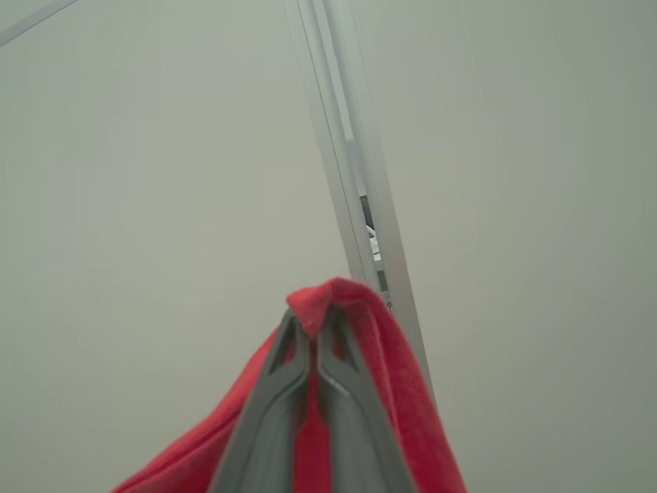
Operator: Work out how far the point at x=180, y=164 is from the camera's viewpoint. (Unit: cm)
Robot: 57.8 cm
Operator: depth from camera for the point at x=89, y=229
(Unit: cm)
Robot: 64.2 cm
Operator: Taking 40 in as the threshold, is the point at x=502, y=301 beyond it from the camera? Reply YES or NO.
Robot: NO
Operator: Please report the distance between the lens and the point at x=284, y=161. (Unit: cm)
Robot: 53.9 cm
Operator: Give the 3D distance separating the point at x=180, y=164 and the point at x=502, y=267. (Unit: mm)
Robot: 475 mm
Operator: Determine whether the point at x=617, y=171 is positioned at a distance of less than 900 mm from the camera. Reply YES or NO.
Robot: YES
